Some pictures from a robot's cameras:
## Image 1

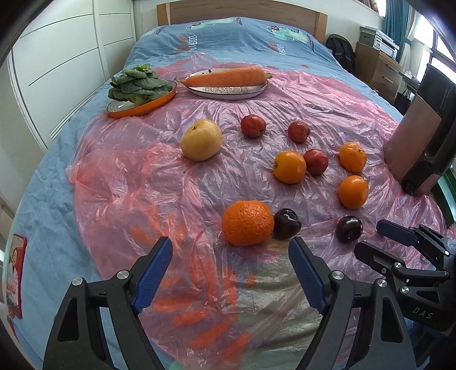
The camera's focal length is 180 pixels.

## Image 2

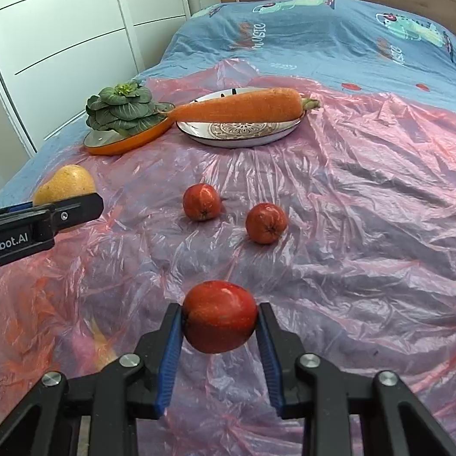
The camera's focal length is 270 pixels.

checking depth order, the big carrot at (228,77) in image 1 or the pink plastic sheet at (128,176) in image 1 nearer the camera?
The pink plastic sheet

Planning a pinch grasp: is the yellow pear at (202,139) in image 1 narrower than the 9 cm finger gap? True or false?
True

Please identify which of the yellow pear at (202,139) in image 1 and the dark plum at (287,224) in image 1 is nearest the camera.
The dark plum

